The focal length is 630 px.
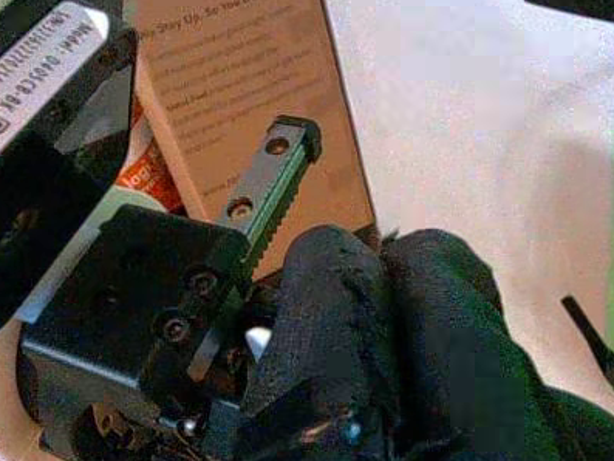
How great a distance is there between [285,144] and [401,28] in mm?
343

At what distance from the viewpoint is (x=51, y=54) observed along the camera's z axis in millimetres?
85

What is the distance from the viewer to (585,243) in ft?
1.232

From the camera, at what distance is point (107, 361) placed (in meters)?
0.112

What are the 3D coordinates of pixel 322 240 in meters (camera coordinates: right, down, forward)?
(0.002, 0.001, 0.098)

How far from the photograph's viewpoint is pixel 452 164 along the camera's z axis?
0.485 meters

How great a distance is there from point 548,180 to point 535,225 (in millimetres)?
43

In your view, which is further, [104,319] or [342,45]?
[342,45]

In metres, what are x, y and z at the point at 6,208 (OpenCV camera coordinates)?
(-0.043, -0.003, 0.090)

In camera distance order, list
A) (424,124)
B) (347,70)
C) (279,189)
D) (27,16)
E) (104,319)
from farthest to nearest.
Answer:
(347,70) → (424,124) → (279,189) → (104,319) → (27,16)

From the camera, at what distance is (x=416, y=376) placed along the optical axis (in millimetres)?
67

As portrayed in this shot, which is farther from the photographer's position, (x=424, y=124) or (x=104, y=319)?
(x=424, y=124)

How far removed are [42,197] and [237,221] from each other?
0.160ft

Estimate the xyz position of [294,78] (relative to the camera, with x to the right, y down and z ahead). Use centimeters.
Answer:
(-1.2, -14.2, 57.3)

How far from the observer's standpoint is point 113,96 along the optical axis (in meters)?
0.102

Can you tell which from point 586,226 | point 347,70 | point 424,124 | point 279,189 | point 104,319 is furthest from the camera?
point 347,70

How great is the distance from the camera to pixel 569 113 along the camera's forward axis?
0.337 meters

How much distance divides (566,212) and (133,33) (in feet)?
1.111

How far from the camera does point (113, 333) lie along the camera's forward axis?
0.377 feet

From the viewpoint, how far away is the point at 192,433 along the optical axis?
0.117 m

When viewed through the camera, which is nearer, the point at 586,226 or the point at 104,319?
the point at 104,319

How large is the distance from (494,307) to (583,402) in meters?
0.017
